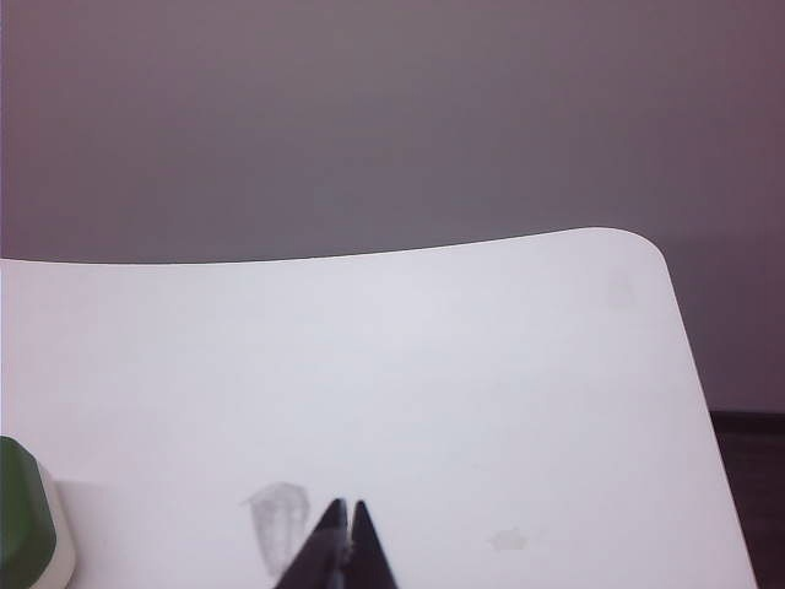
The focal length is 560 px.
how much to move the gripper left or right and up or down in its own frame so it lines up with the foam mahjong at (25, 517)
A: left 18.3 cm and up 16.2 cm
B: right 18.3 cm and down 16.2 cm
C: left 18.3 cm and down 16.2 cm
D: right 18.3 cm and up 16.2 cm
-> C
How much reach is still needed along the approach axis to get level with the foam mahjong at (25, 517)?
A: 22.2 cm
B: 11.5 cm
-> B
